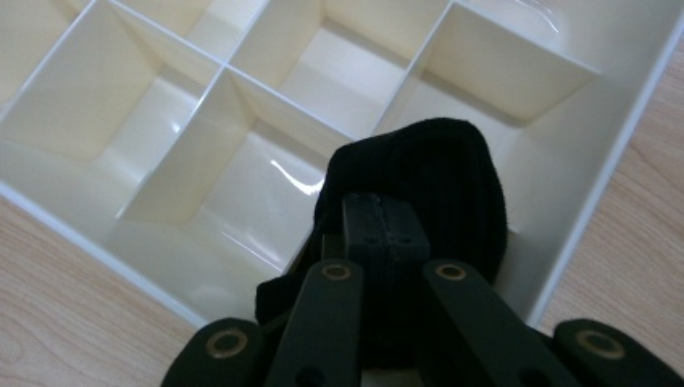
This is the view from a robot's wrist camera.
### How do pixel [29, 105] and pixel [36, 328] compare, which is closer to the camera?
Pixel [29, 105]

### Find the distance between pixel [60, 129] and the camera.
144 millimetres

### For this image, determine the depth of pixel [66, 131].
147 millimetres

